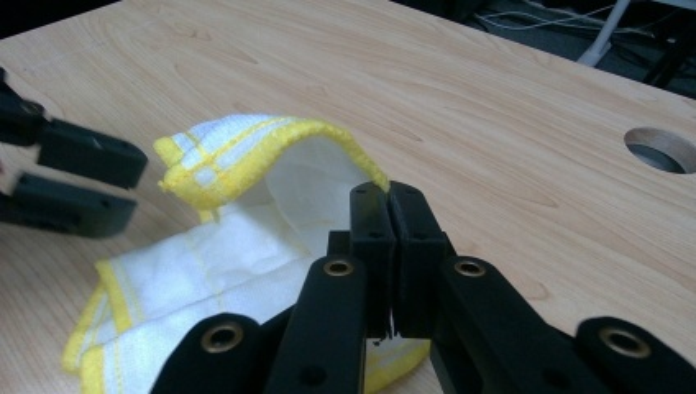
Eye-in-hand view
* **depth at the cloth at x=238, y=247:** 18.6 cm
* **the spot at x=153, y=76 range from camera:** 31.8 cm
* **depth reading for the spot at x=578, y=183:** 23.5 cm
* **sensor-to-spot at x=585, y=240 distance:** 20.6 cm
